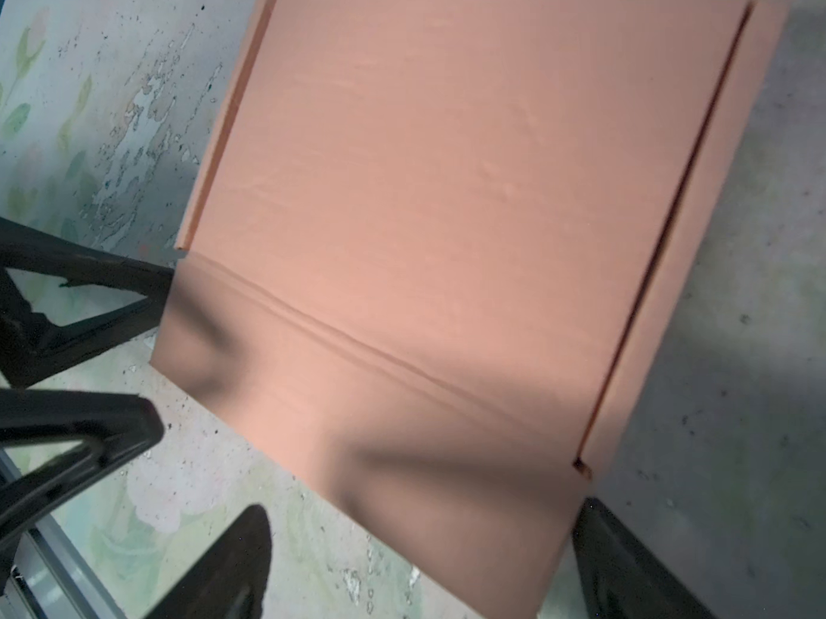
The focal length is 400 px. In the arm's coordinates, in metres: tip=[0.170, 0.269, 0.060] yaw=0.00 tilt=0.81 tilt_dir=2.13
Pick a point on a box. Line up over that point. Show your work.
Box: pixel (452, 197)
Where the gripper would land: (424, 515)
Error right in the image ~ 0.011 m
Error up in the image ~ 0.075 m
Image right, in the arm's axes = (cos(yaw), sin(yaw)) = (cos(0.00), sin(0.00)) = (1.000, 0.000)
Image up, in the arm's axes = (-sin(yaw), cos(yaw)) = (0.000, 1.000)
Move = error right * image right + error up * image up = 0.011 * (1.000, 0.000) + 0.075 * (0.000, 1.000) = (0.011, 0.075) m
New position = tip + move = (0.170, 0.269) + (0.011, 0.075) = (0.181, 0.344) m
Distance to move = sqrt(0.011**2 + 0.075**2) = 0.076 m
Already lined up (within 0.02 m)? 0.076 >= 0.02, so no
